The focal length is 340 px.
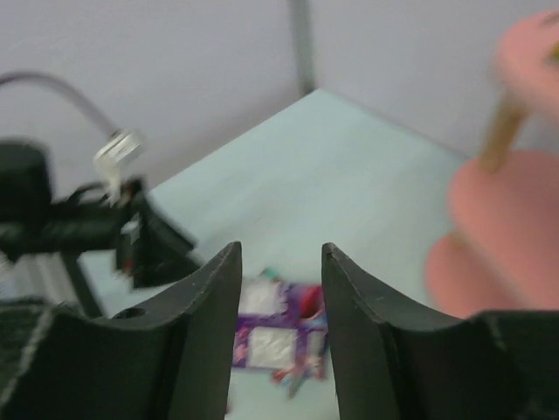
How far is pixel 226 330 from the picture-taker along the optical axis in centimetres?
10.6

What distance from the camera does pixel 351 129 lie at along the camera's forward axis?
0.787 meters

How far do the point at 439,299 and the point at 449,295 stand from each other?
0.015 metres

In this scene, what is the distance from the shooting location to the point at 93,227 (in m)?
0.355

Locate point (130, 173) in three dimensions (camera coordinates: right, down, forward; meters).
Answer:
(-0.343, -0.087, 0.763)

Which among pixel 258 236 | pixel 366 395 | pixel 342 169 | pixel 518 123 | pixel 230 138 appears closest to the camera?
pixel 366 395

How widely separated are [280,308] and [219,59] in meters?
0.558

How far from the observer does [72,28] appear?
55.1 centimetres

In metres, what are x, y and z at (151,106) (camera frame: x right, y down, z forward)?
(-0.275, -0.221, 0.708)

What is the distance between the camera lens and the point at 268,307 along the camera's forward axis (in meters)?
0.482

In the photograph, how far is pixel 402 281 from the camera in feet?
1.747

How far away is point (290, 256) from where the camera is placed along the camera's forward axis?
59.2 centimetres

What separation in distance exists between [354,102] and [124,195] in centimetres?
64.7

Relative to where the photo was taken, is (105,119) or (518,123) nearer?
(518,123)

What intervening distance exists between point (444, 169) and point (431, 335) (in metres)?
0.697

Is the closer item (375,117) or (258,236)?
(258,236)

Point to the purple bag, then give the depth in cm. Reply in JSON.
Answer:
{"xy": [279, 336], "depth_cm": 45.8}

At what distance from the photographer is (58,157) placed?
2.132 ft
